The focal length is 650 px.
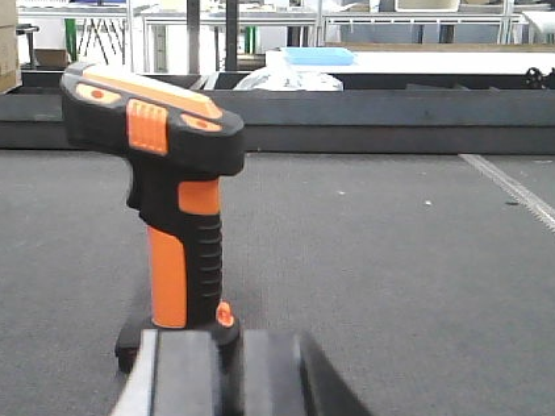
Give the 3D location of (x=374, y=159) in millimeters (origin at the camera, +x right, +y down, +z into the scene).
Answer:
(132, -66, 907)

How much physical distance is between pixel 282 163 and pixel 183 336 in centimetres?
77.4

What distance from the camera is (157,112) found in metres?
0.352

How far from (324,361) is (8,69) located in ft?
3.840

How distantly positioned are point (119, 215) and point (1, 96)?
35.7 centimetres

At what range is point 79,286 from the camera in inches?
20.44

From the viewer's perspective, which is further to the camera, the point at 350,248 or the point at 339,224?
the point at 339,224

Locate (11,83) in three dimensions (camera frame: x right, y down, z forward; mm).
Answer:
(-482, -225, 1145)

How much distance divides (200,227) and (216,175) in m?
0.036

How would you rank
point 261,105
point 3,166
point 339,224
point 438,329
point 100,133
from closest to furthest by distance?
point 100,133, point 438,329, point 339,224, point 3,166, point 261,105

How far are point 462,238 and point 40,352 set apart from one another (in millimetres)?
407

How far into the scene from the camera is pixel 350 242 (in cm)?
62.7

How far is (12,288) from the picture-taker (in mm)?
512

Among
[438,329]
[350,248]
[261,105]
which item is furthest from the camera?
[261,105]

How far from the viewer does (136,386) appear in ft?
0.326

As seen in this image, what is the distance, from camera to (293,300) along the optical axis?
1.681 feet

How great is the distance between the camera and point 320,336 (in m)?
0.465

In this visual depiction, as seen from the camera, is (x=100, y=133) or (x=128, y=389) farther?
(x=100, y=133)

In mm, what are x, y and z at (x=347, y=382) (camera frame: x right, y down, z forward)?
(45, 112, 423)

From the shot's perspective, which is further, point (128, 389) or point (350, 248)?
point (350, 248)

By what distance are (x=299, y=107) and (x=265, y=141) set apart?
0.225 ft

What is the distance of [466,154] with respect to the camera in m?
0.948

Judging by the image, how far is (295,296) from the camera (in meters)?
0.520
